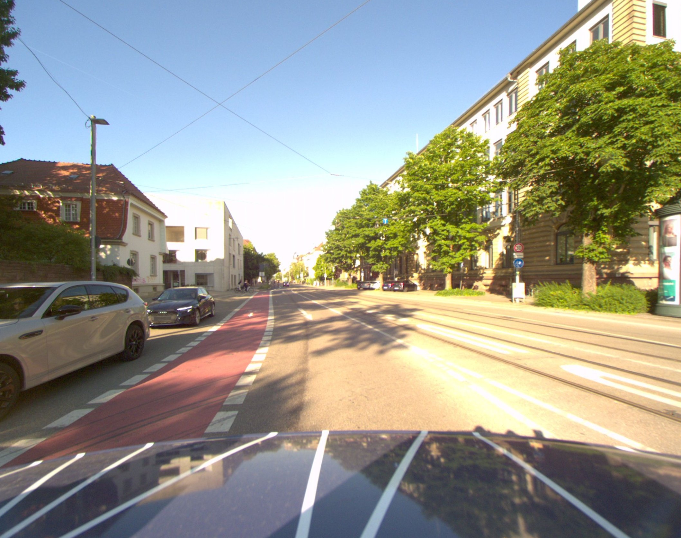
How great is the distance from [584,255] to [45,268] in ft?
82.7

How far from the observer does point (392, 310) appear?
15357 millimetres

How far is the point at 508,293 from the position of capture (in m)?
27.0

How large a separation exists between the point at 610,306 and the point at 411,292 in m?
21.5

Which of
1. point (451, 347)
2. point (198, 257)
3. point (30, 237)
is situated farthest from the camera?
point (198, 257)

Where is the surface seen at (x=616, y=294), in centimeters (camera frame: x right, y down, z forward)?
(1241, 118, 1387)

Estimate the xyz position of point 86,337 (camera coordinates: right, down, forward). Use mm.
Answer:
(-4182, 1122, 4525)

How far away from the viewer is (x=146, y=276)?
81.0ft

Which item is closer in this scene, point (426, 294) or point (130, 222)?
point (130, 222)

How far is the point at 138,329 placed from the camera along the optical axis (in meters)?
6.01

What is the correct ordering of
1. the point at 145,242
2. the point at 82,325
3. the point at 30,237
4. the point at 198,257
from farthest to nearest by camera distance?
the point at 198,257 > the point at 145,242 > the point at 30,237 > the point at 82,325

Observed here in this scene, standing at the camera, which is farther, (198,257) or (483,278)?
(198,257)

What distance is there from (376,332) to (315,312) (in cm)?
618

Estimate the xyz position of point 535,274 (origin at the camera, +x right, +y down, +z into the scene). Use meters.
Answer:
(15.47, 0.49, 24.26)

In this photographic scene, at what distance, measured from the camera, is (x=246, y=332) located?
9.45m

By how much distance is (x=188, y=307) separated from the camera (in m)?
9.96

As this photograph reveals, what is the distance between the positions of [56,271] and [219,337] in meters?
10.5

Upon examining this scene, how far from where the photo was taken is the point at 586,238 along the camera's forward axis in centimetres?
1517

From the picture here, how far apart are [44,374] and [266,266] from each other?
64.3m

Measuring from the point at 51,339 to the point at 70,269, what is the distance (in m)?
13.8

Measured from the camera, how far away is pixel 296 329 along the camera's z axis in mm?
9972

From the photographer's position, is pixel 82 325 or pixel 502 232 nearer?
pixel 82 325

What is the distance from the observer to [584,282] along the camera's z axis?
15.2 m
